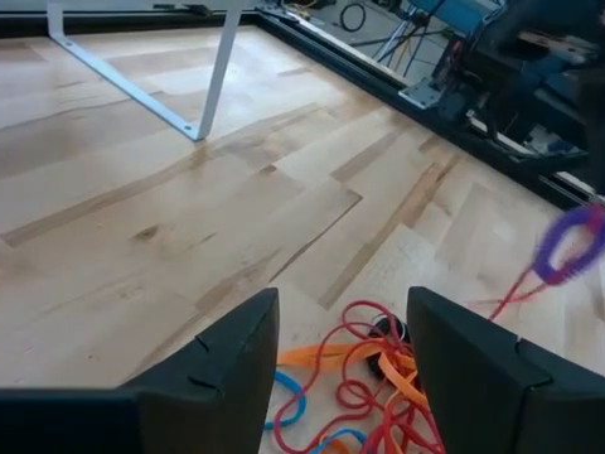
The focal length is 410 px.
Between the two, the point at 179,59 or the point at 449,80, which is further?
the point at 449,80

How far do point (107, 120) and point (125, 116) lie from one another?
0.057 ft

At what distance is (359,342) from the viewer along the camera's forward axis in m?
0.269

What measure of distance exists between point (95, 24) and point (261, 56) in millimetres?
222

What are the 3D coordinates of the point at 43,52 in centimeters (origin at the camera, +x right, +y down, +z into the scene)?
(-25.6, -17.2, 40.6)

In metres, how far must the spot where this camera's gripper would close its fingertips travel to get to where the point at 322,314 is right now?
0.176

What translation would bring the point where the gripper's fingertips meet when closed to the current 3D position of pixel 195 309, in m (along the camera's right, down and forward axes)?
(-0.077, 0.030, 0.140)

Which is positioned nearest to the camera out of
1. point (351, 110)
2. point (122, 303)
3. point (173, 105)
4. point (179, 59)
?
point (122, 303)

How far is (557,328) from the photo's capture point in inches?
14.29

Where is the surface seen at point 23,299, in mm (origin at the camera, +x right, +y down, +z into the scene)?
(-148, 38, 217)

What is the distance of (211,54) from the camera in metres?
0.544

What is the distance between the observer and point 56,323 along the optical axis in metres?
0.213

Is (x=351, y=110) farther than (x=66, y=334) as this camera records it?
Yes

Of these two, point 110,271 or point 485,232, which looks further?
point 485,232

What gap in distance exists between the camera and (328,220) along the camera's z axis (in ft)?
1.193

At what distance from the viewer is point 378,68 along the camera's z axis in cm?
71.3

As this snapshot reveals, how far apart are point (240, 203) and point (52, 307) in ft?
0.518

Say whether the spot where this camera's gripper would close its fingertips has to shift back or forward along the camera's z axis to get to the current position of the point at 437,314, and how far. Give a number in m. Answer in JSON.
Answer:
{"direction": "back", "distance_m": 0.022}

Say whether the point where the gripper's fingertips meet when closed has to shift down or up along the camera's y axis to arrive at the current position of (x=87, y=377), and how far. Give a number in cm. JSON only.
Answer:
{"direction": "down", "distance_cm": 5.3}

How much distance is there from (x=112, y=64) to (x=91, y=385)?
35.7 cm

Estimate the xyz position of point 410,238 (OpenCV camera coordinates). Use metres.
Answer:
(0.103, 0.011, 0.387)

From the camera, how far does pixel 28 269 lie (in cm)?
23.0

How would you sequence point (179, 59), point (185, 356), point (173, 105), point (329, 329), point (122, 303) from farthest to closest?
point (179, 59)
point (173, 105)
point (329, 329)
point (122, 303)
point (185, 356)

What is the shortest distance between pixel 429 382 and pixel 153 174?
0.288m

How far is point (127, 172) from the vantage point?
319 mm

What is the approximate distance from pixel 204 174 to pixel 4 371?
0.204 meters

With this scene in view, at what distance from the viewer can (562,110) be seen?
836mm
